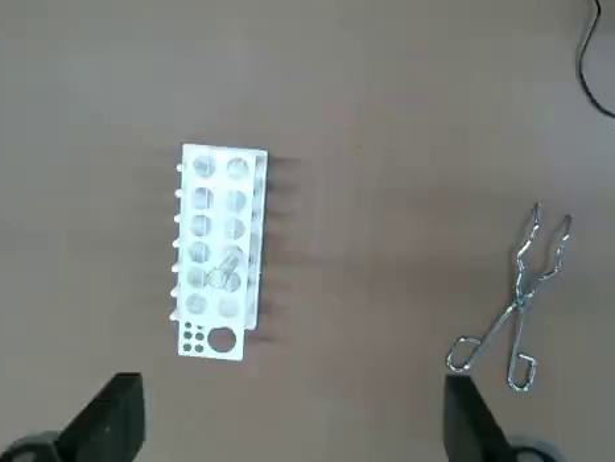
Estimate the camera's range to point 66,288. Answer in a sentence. The estimated depth of point 66,288 from the camera is 0.651 m.
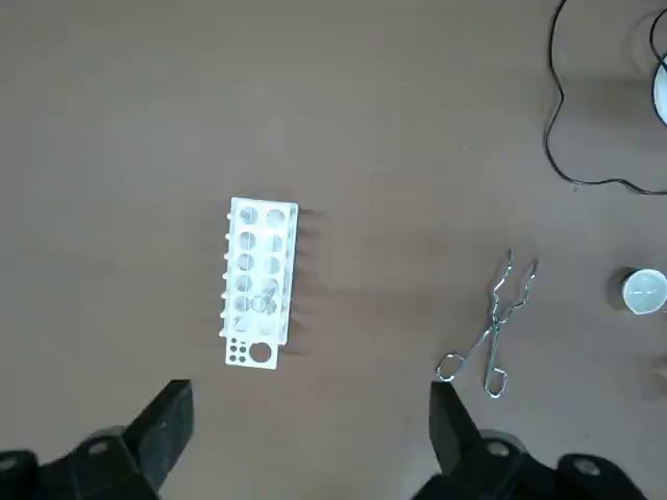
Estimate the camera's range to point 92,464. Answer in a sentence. The estimated depth of point 92,464 from the camera is 0.091 m.
